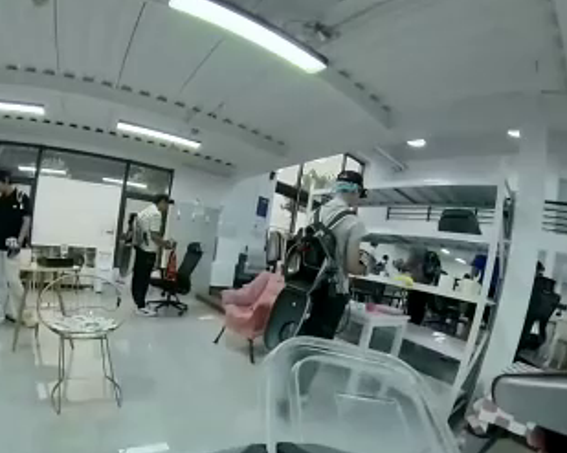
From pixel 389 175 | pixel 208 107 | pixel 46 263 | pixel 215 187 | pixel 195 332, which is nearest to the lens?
pixel 46 263

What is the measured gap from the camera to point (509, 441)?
4.637ft

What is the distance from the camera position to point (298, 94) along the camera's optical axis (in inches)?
125.56

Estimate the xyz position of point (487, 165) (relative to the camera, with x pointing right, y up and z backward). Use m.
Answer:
(4.966, 1.740, -6.286)

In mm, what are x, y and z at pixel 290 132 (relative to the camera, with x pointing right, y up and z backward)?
(112, 1384, -4197)

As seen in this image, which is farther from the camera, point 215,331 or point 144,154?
point 144,154

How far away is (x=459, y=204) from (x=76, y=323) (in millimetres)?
3235

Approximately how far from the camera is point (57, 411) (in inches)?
40.68

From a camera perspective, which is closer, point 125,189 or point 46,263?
point 46,263

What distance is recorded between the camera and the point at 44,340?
74.01 inches

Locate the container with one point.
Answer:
(375, 400)

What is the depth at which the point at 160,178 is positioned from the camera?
4.905 meters

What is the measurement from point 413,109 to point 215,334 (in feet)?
11.294

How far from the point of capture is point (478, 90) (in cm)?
239.0

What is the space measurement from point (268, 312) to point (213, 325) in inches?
50.78

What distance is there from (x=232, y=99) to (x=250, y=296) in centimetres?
241.5

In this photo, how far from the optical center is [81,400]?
4.002 feet

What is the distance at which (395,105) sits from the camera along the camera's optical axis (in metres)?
3.052
